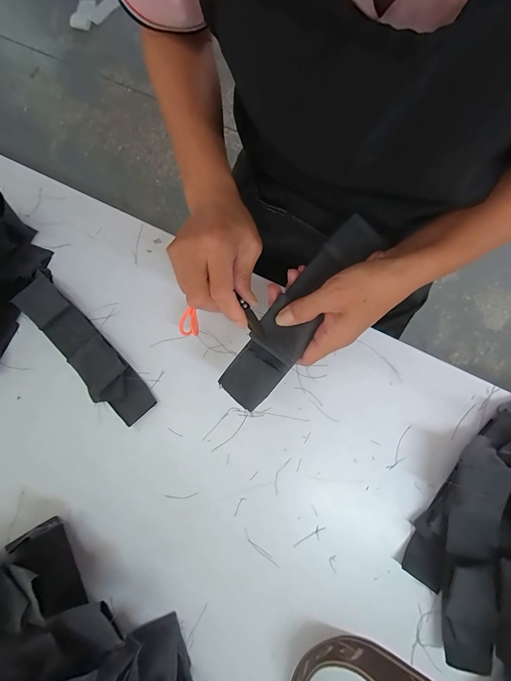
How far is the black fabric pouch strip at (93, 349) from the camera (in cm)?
34.9
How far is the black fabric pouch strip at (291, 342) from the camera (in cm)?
27.2
